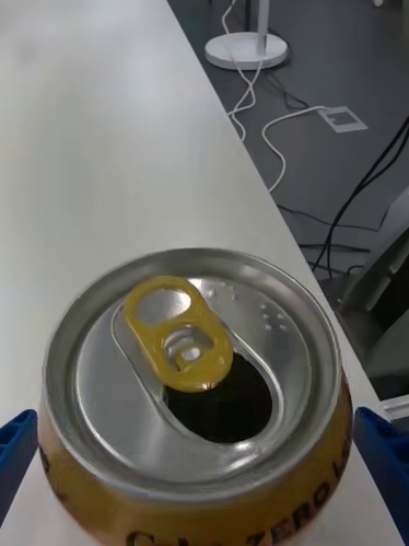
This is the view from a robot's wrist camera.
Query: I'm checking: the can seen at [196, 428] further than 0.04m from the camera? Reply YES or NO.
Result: YES
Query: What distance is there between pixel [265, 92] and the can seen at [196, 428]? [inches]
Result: 90.8
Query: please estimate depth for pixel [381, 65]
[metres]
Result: 2.333
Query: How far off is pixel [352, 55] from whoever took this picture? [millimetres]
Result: 2434
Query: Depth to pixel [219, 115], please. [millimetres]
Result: 427
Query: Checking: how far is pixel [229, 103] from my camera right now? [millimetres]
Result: 2093
